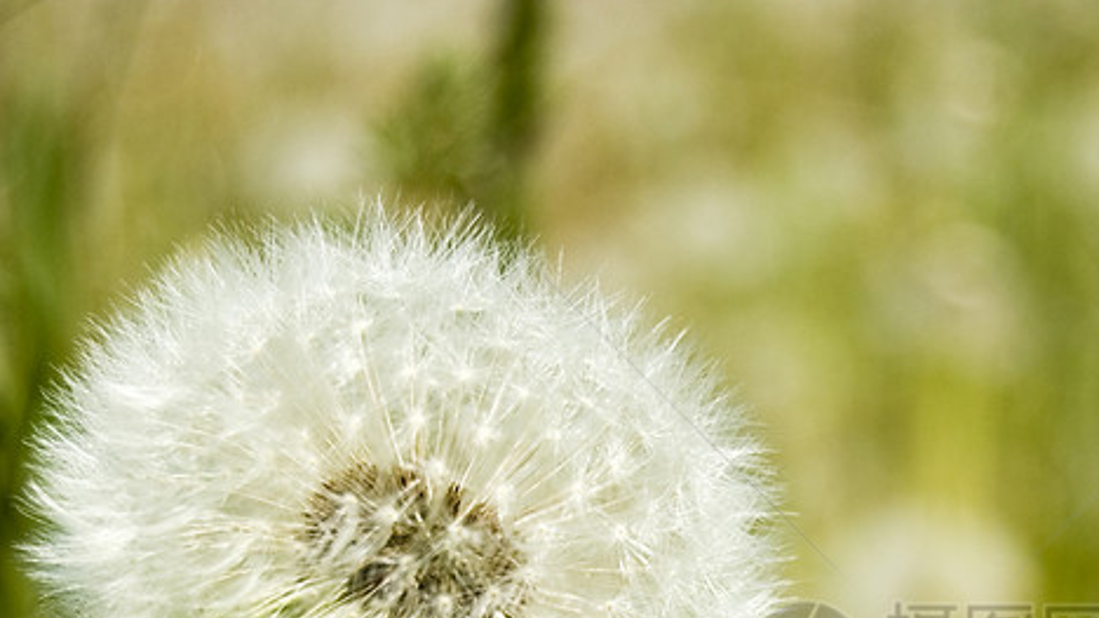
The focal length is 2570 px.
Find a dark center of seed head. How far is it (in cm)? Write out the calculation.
Position in the image: (416, 551)
Edges: (313, 494), (515, 605)
Size in pixels = sqrt((515 - 313)**2 + (605 - 494)**2) = 230 px
Actual size ~ 1.5 cm
Depth = focal length * actual size / size in pixels = 2570 * 1.5 / 230 = 16.8 cm
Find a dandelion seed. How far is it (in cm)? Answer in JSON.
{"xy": [412, 551], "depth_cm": 16.2}
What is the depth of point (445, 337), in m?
0.169
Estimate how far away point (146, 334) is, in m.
0.171
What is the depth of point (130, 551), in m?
0.161
